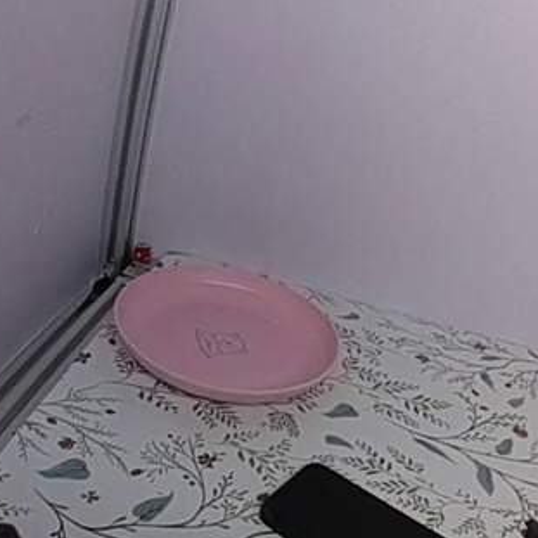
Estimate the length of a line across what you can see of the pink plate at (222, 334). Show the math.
Actual size ≈ 19.5 cm
Opposite edges: (115, 312), (338, 357)
Apparent size = √((338 − 115)² + (357 − 312)²) = 227 px
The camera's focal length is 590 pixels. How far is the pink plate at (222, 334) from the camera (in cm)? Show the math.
Depth = focal length × actual size ÷ apparent size = 590 × 19.5 ÷ 227 = 50.7 cm
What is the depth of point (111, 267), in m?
0.657
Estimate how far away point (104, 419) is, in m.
0.403
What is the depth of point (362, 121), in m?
0.587
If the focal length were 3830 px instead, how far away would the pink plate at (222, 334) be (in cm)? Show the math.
Depth = focal length × actual size ÷ apparent size = 3830 × 19.5 ÷ 227 = 329.0 cm
